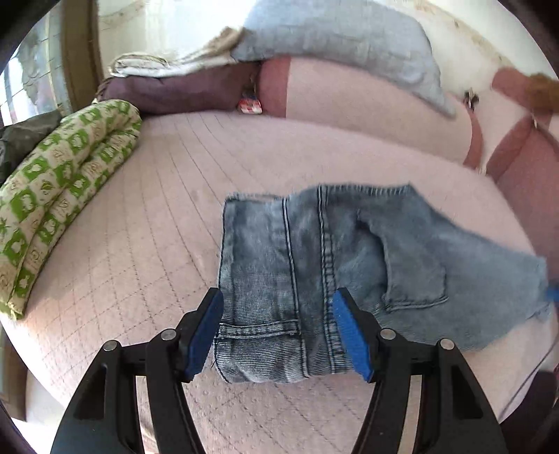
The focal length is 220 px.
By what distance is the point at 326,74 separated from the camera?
450mm

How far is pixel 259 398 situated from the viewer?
0.138m

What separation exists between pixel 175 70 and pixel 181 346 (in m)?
0.625

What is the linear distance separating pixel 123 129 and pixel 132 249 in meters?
0.301

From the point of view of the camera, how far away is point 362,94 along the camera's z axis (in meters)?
0.459

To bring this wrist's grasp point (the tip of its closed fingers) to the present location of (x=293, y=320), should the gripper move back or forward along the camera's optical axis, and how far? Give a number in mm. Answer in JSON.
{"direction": "forward", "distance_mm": 27}

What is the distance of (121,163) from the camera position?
33.9cm

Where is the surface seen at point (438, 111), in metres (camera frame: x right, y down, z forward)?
(0.479, -0.367, 0.423)

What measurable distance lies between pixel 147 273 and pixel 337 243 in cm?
20.3

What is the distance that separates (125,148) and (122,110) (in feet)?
0.271

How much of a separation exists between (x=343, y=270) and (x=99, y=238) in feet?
1.028

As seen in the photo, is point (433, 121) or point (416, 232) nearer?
point (416, 232)

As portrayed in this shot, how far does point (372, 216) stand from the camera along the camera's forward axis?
0.758 feet

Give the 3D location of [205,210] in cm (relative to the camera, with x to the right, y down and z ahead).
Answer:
(-9.5, -3.3, 27.2)

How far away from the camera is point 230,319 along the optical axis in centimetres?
16.2

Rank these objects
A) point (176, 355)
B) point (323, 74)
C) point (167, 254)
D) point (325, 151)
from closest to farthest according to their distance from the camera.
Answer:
point (176, 355)
point (167, 254)
point (325, 151)
point (323, 74)

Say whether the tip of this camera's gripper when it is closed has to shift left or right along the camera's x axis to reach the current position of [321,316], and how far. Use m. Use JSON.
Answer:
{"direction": "right", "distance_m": 0.035}

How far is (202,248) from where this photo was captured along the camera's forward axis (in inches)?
9.19

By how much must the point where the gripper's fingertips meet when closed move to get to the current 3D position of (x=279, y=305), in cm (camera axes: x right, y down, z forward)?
(0.2, 2.1, 3.5)

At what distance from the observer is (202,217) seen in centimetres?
26.3

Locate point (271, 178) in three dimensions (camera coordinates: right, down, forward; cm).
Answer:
(-1.0, -8.8, 32.5)

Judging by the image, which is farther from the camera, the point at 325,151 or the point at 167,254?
the point at 325,151

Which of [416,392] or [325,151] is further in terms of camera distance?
[325,151]

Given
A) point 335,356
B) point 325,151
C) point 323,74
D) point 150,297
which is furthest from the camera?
point 323,74

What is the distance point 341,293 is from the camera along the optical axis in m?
0.103

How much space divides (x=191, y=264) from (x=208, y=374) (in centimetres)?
11.7

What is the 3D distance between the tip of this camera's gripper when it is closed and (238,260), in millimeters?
70
